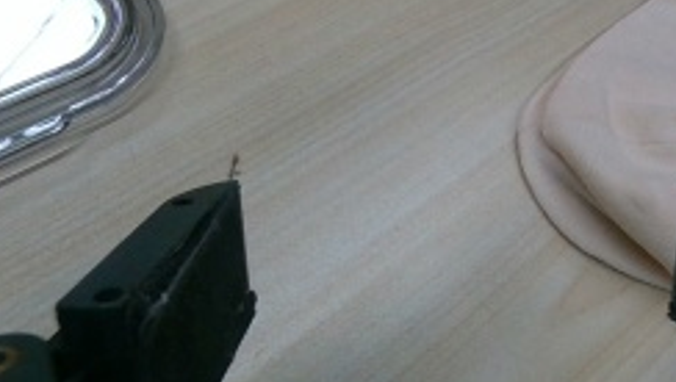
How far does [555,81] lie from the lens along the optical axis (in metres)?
0.178

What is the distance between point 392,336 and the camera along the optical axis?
13.4 cm

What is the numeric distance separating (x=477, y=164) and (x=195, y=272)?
102mm

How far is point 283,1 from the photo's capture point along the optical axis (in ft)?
0.614

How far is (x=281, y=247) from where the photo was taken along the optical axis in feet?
0.474

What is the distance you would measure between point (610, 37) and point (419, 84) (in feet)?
0.239

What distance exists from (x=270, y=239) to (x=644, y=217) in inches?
3.90

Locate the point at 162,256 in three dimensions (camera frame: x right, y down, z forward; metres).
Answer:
(-0.020, 0.007, 0.072)

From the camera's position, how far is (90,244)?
0.142 meters

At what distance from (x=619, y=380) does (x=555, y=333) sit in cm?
1.7

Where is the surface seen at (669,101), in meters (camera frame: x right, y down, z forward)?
(0.105, -0.028, 0.178)

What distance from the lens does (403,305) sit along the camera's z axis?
138 mm

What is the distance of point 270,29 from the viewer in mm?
180

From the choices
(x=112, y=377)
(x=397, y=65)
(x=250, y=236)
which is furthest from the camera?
(x=397, y=65)

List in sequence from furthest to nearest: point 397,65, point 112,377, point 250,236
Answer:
point 397,65, point 250,236, point 112,377

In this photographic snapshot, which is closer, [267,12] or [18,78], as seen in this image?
[18,78]

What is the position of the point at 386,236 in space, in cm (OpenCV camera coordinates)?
(1.2, 1.1, 14.7)

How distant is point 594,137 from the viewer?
0.168 metres

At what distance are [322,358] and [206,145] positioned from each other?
0.062m

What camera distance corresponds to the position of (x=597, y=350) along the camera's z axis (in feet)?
0.443

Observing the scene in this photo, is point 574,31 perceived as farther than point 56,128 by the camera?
Yes
